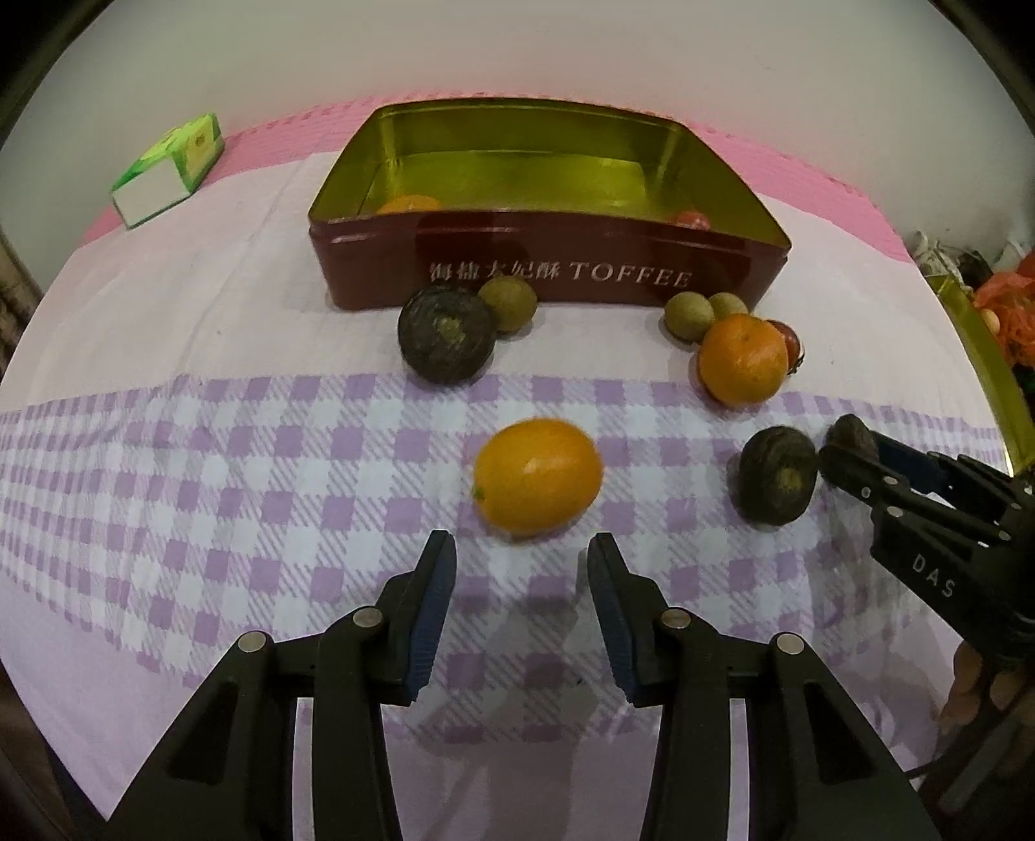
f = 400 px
Q: Tell me how wide the small orange is. (in millimetres) Digits only.
A: 41
Q: Give me the range from the camera to the small orange. (in millimetres) Digits only.
A: 111
